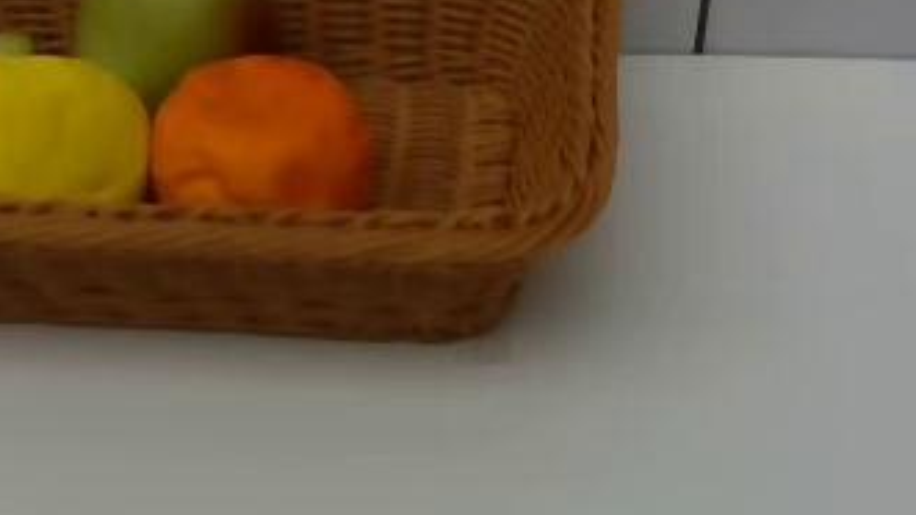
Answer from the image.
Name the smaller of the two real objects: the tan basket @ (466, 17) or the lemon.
the lemon

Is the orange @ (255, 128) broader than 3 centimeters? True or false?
true

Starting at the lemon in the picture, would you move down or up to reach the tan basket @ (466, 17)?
up

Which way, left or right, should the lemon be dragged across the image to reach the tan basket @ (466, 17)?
right

